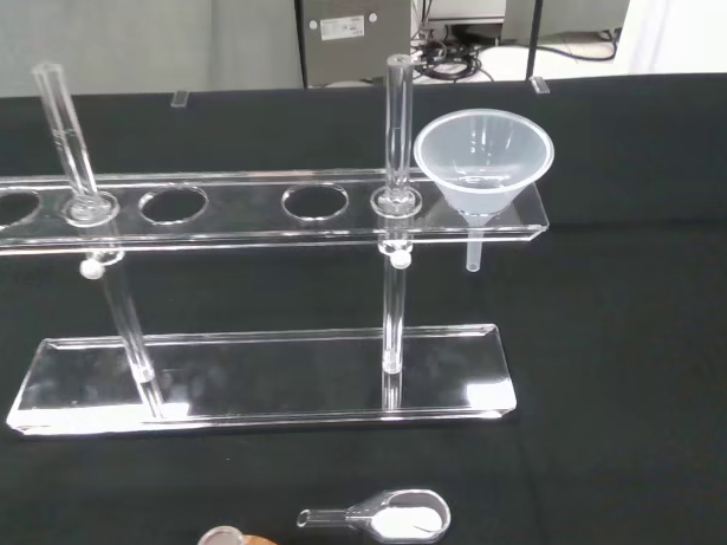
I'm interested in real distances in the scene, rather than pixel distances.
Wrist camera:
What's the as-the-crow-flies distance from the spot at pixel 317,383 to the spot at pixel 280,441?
~0.061 metres
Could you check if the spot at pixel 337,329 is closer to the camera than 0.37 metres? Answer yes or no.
No
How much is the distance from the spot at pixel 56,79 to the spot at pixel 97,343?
~0.280 metres
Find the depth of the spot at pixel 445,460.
~0.554 metres
